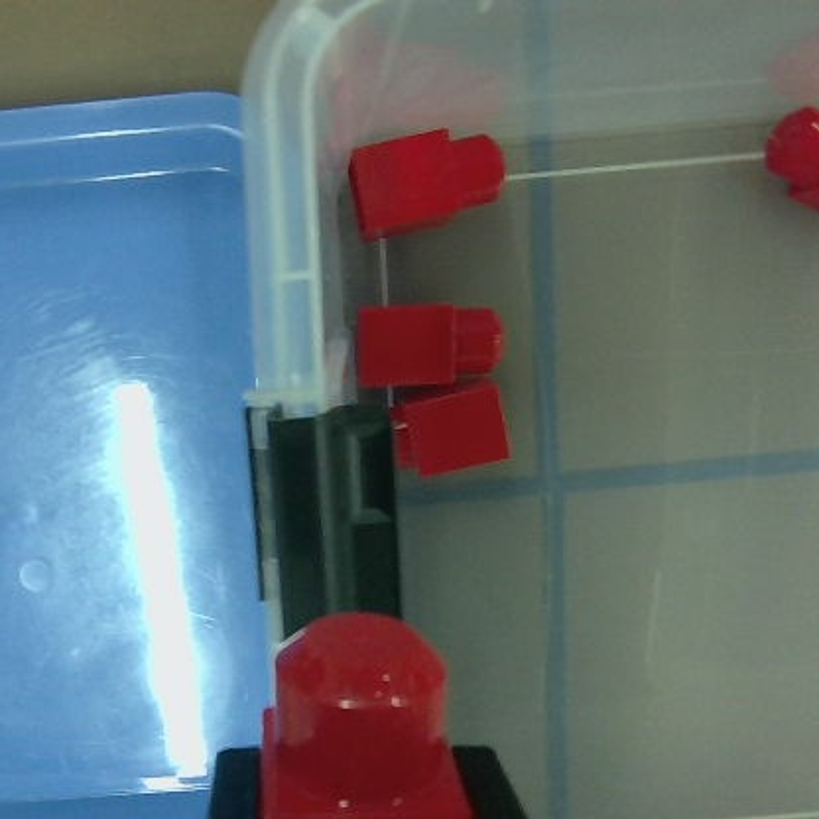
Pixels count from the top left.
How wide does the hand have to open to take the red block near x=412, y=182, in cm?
3.4
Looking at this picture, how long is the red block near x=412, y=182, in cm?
6.0
